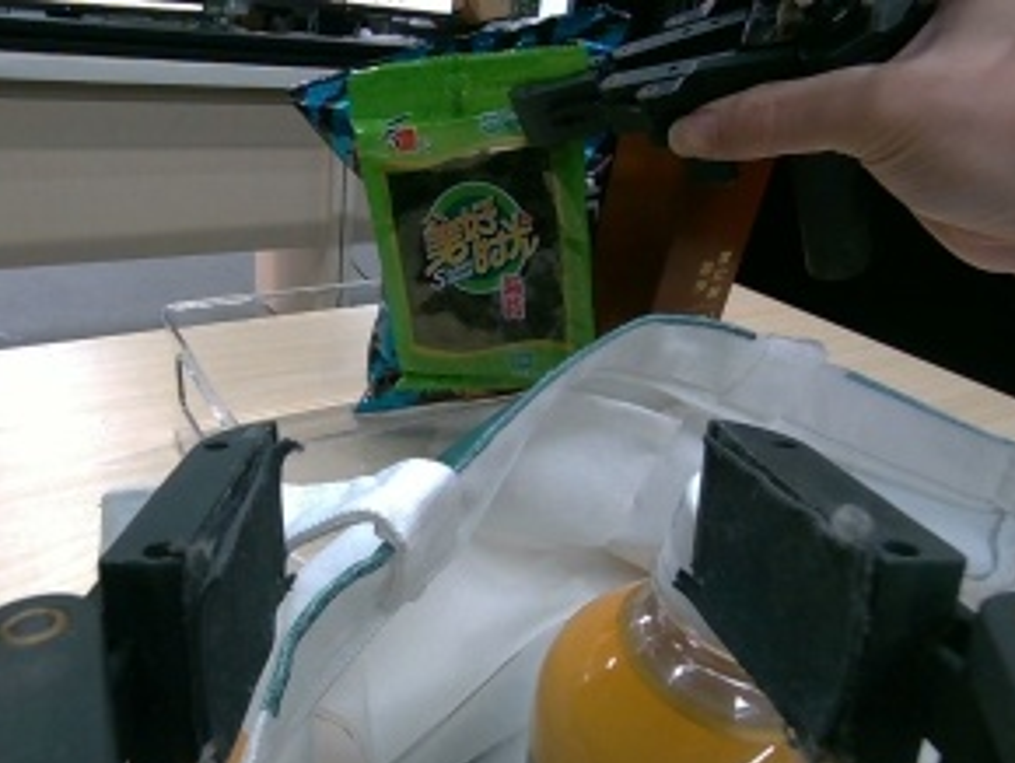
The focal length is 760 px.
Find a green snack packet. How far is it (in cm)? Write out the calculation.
Location: (474, 194)
Opposite edges: (467, 58), (496, 389)
Size in pixels = sqrt((496 - 467)^2 + (389 - 58)^2) = 332 px
Actual size ≈ 15.4 cm
Distance = focal length * actual size / size in pixels = 760 * 15.4 / 332 = 35.3 cm
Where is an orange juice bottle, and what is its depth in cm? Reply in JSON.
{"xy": [663, 761], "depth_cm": 11.9}
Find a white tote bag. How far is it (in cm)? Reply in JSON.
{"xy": [603, 456], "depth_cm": 27.9}
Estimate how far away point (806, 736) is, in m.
0.077
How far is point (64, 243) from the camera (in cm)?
151.6
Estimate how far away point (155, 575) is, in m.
0.068
